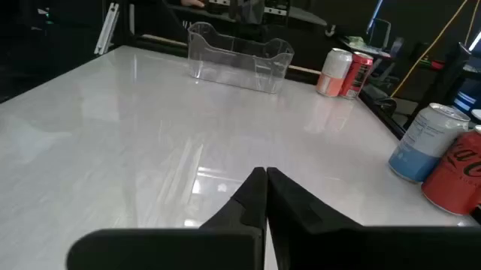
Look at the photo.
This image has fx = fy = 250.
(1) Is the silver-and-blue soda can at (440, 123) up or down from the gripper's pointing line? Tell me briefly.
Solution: It's down.
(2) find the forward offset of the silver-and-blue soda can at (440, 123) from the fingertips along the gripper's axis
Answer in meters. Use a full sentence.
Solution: The gripper's remaining advance to be level with the silver-and-blue soda can is 0.242 metres.
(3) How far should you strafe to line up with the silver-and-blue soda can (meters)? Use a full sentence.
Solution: Relative to the jaws, the side-to-side position of the silver-and-blue soda can is 0.273 metres right.
